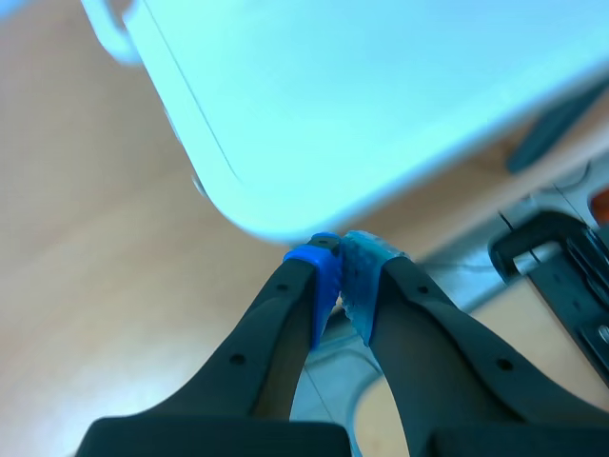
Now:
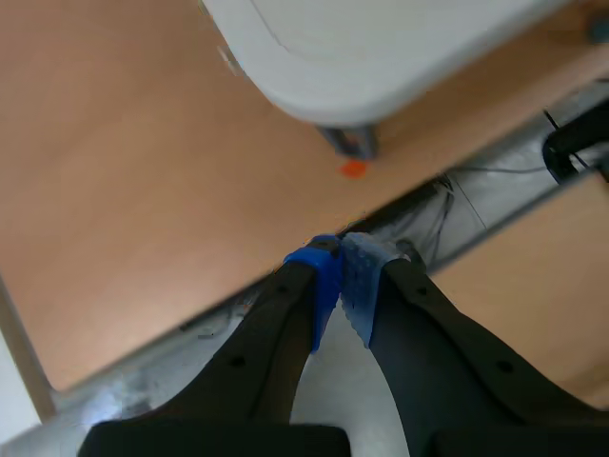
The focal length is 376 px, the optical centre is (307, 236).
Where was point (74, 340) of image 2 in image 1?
[31, 432]
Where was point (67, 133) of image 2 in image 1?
[60, 225]
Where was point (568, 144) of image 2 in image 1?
[509, 249]
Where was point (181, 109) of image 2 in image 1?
[167, 208]
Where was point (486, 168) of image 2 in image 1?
[455, 263]
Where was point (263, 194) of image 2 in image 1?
[235, 288]
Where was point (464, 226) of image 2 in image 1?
hidden
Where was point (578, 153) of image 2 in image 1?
[519, 258]
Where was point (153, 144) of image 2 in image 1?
[139, 238]
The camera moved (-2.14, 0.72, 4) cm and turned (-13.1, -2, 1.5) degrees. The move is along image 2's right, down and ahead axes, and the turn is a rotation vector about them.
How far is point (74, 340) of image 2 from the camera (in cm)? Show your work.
In image 1: (31, 432)
Lens distortion: small
Without the rotation = (31, 432) rotated by (13.1, 2, -1.5) degrees = (76, 336)
Disparity in y = 336 - 340 = -4 px, too small to triangulate
Depth ≈ 49.0 cm
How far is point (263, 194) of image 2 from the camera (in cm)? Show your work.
In image 1: (235, 288)
Lens distortion: small
Without the rotation = (235, 288) rotated by (13.1, 2, -1.5) degrees = (249, 203)
Disparity in x = 249 - 263 = -14 px
Pixels from centre = 249 - 307 = -58 px
Depth = (focal length · move right - pixels from centre · move ahead) / disparity = (376 · (-2.14) - (-58) · 4) / (-14) = (-804.64 - (-232)) / (-14) = -572.64 / (-14) = 40.9 cm
